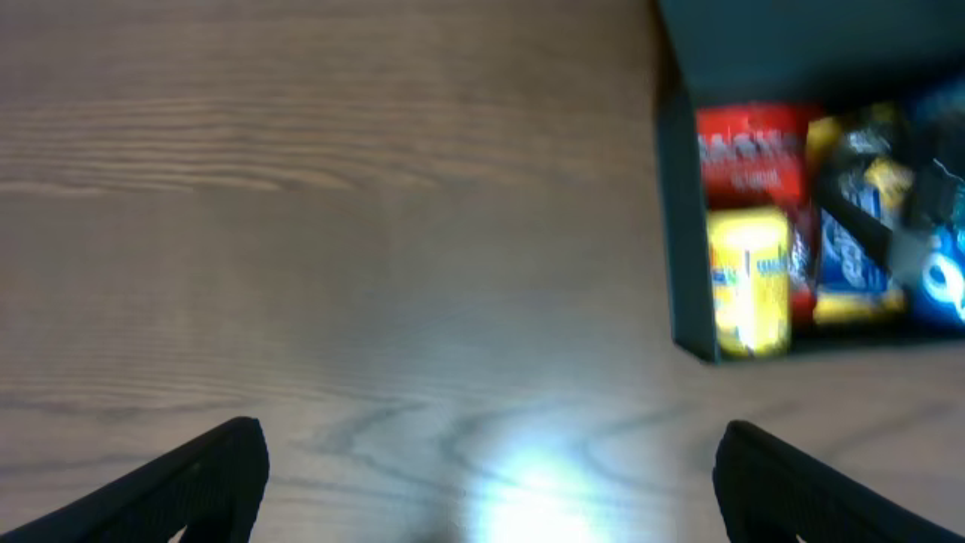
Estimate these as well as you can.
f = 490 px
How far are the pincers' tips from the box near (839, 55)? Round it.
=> about 35 cm
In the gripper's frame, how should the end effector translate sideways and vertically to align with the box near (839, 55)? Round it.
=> right: 22 cm / up: 6 cm
